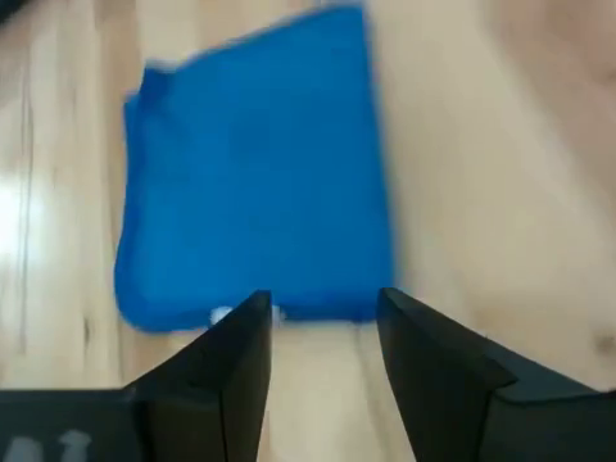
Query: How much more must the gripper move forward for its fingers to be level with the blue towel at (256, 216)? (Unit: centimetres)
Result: 8.7 centimetres
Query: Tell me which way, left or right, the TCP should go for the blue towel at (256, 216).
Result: left
